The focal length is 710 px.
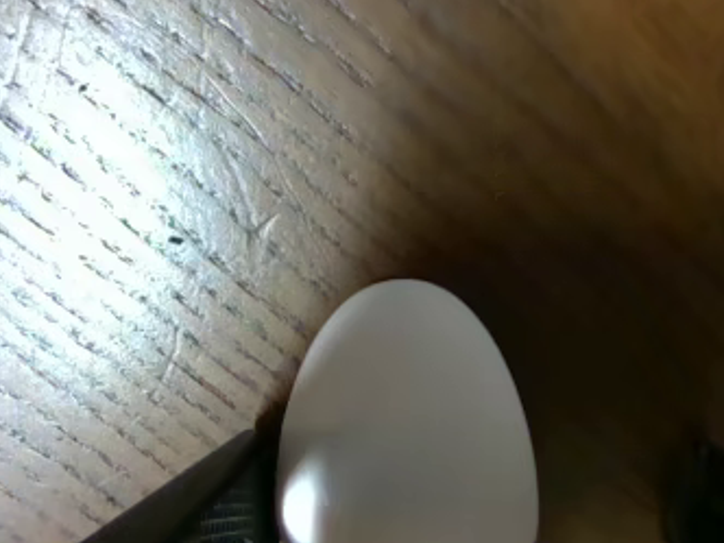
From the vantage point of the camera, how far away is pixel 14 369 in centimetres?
10.3

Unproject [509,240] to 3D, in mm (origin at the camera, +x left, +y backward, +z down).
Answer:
(-18, -84, -4)

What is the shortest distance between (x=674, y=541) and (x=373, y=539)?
4.3cm

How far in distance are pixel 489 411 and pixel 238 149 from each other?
0.139 feet

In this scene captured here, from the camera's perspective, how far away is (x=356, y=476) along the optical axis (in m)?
0.086

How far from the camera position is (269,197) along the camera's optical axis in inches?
3.41

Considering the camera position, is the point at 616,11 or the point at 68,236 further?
the point at 68,236

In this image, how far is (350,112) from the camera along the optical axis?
0.081m

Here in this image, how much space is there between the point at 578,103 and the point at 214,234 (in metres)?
0.046

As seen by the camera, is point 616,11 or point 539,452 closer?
point 616,11

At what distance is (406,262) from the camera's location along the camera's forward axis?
87 mm

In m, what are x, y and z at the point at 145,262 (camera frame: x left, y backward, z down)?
(0.026, -0.093, -0.001)

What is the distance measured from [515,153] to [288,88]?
0.027 meters

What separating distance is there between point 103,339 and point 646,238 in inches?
2.78

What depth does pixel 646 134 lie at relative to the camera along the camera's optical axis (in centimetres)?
7.5

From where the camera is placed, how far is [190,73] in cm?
8.2

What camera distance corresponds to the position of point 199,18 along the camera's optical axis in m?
0.079

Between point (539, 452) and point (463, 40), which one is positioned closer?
point (463, 40)

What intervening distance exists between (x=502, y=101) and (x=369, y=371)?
1.37 inches

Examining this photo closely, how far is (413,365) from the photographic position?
83 millimetres

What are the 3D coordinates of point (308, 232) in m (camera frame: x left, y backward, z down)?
(0.006, -0.088, -0.005)
